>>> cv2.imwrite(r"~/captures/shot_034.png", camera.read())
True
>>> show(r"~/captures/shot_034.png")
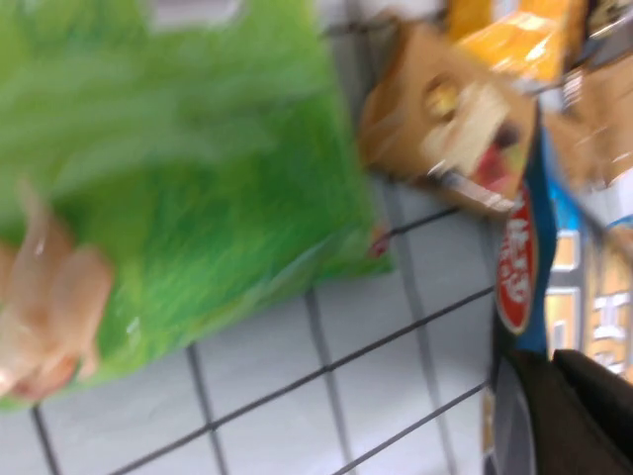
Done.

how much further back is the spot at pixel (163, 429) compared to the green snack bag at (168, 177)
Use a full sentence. The spot at pixel (163, 429) sits deeper in the scene than the green snack bag at (168, 177), by 5.4 cm.
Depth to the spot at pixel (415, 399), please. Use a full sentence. From where the picture was taken, the spot at pixel (415, 399) is about 26.2 cm away.
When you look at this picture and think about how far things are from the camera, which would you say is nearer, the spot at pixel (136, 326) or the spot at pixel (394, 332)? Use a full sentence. Between the spot at pixel (136, 326) and the spot at pixel (394, 332), the lens is nearest to the spot at pixel (136, 326).
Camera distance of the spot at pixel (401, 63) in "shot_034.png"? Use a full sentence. Along the camera's viewing axis, the spot at pixel (401, 63) in "shot_034.png" is 22.5 cm out.
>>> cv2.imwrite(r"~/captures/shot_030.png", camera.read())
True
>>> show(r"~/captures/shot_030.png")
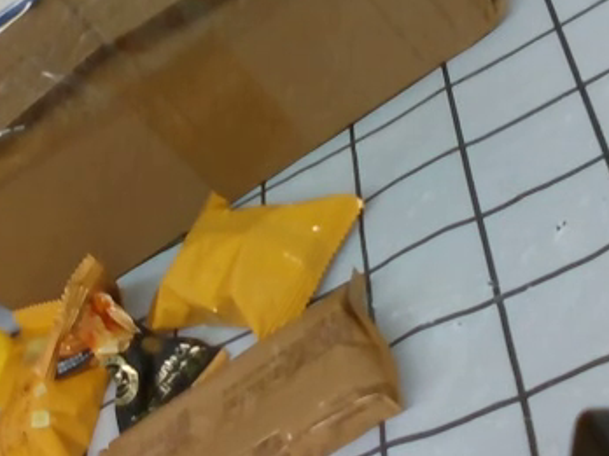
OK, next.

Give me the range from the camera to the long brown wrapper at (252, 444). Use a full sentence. The estimated depth of the long brown wrapper at (252, 444) from the camera is 37.5 cm.
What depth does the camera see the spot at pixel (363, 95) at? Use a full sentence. The distance from the camera to the spot at pixel (363, 95) is 47.5 cm.
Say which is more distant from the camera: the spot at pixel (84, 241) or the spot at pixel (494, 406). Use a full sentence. Of the spot at pixel (84, 241) and the spot at pixel (494, 406), the camera is farther from the spot at pixel (84, 241).
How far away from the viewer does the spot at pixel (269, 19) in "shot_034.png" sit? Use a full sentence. The spot at pixel (269, 19) in "shot_034.png" sits 18.5 cm from the camera.
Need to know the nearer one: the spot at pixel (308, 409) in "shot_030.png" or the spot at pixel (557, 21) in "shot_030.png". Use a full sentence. In the depth comparison of the spot at pixel (308, 409) in "shot_030.png" and the spot at pixel (557, 21) in "shot_030.png", the closer one is the spot at pixel (308, 409) in "shot_030.png".
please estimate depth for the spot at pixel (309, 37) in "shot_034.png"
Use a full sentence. The depth of the spot at pixel (309, 37) in "shot_034.png" is 19.8 cm.
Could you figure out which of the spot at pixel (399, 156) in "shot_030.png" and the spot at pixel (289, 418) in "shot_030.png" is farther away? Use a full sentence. Comparing how far the spot at pixel (399, 156) in "shot_030.png" and the spot at pixel (289, 418) in "shot_030.png" are from the camera, the farther is the spot at pixel (399, 156) in "shot_030.png".
